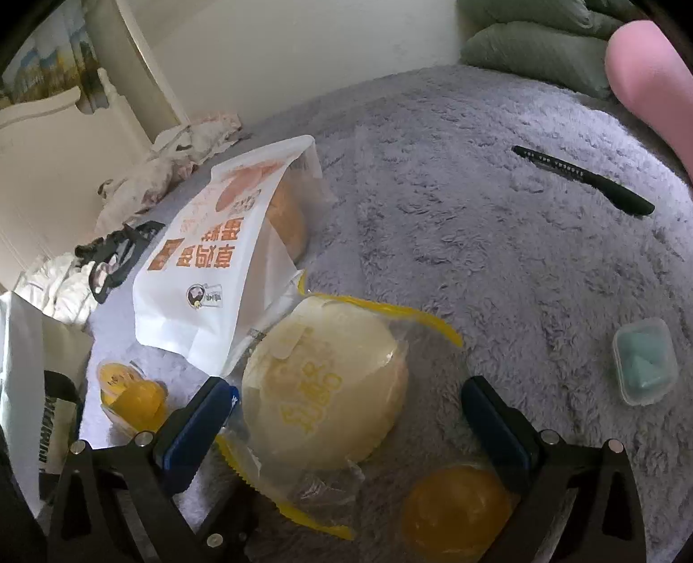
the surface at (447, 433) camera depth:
9 cm
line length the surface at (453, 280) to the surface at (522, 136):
21 cm
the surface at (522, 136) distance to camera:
21 cm
